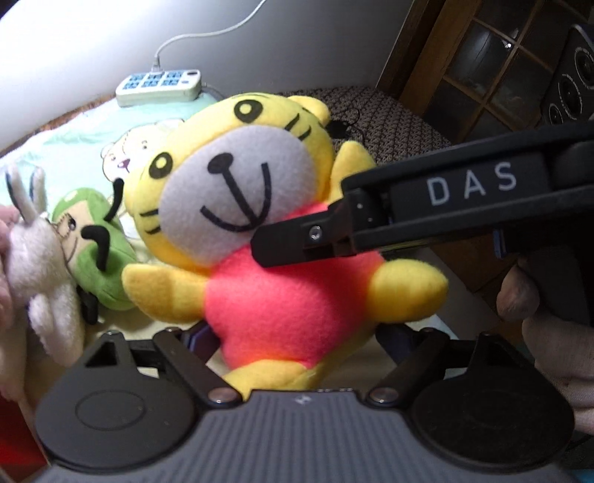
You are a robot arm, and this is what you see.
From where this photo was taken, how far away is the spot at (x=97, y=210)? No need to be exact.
Around 19 cm
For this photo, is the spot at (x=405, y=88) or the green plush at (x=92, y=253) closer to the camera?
The green plush at (x=92, y=253)
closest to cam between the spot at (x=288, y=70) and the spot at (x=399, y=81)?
The spot at (x=288, y=70)
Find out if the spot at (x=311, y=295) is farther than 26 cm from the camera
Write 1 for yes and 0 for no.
0
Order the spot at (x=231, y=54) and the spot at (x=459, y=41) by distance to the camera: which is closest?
The spot at (x=231, y=54)
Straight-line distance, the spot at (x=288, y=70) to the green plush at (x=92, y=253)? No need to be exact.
Around 82 cm
